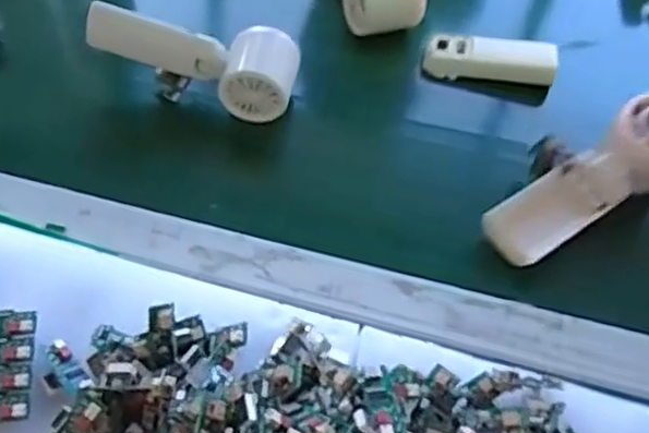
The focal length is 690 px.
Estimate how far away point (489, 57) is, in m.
0.57
